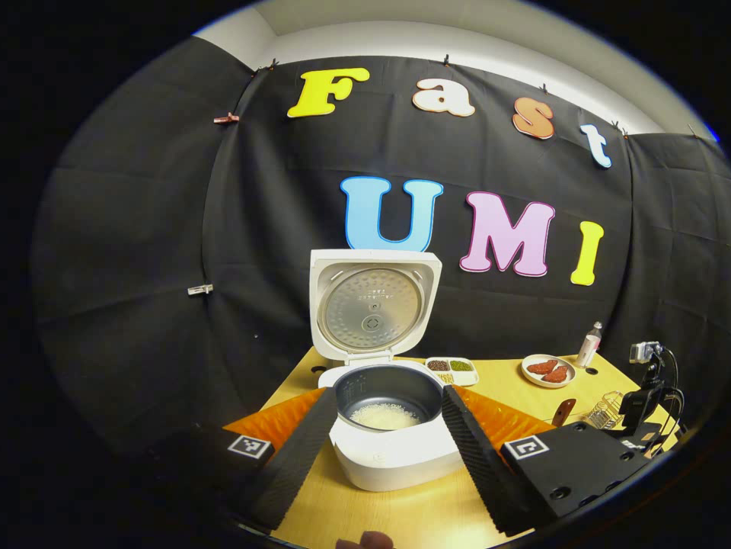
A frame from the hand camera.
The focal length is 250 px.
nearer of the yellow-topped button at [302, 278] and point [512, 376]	No yellow-topped button in view
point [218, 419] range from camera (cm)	73.5
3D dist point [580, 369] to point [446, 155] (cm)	100.5
